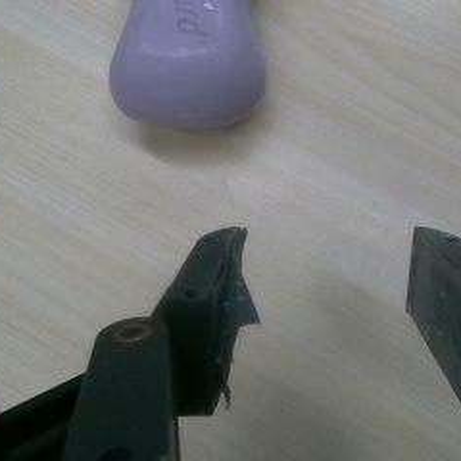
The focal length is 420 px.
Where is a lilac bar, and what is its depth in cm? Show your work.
Location: (191, 64)
Opposite edges: (110, 65), (264, 65)
Size in the image = 264 - 110 = 154 px
Physical size ~ 4.9 cm
Distance from the camera = focal length * physical size / size in the image = 420 * 4.9 / 154 = 13.4 cm
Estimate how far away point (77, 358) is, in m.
0.140
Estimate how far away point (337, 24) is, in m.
0.169
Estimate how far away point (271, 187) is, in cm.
15.4
